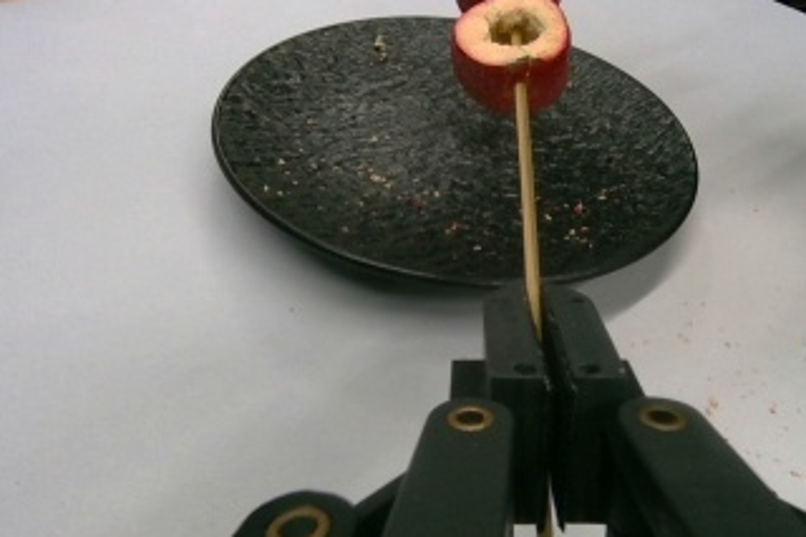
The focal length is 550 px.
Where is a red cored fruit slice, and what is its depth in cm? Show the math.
Position in the image: (497, 64)
Opposite edges: (454, 55), (567, 55)
Size in pixels = 567 - 454 = 113 px
Actual size ≈ 2.9 cm
Depth = focal length * actual size / size in pixels = 550 * 2.9 / 113 = 14.1 cm
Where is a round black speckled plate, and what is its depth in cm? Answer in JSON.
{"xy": [366, 155], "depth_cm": 23.2}
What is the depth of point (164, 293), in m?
0.18
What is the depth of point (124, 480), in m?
0.14
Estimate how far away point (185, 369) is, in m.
0.17
